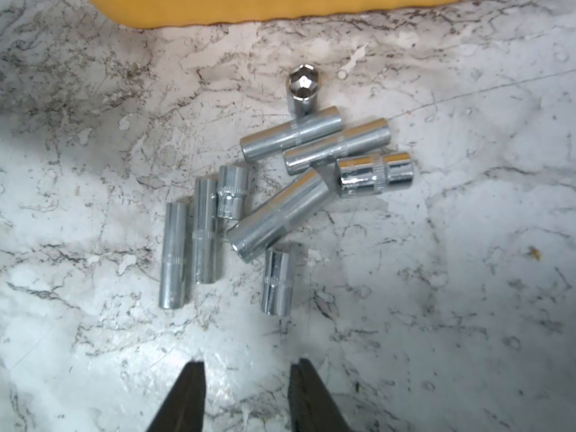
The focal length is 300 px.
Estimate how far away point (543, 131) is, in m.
0.132
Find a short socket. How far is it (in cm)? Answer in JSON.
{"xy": [232, 189], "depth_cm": 14.2}
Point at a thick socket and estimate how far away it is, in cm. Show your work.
Location: (370, 175)
Endpoints: (339, 179), (412, 168)
Span in the image = √((412 − 339)² + (179 − 168)²) = 74 px
True span ≈ 3.1 cm
Depth = focal length × true span ÷ span in the image = 300 × 3.1 ÷ 74 = 12.6 cm
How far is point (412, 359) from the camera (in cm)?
12.7
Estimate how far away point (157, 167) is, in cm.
16.4
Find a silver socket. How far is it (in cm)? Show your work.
Location: (322, 122)
Endpoints: (242, 151), (340, 116)
Span in the image = √((340 − 242)² + (151 − 116)²) = 104 px
True span ≈ 4.9 cm
Depth = focal length × true span ÷ span in the image = 300 × 4.9 ÷ 104 = 14.1 cm
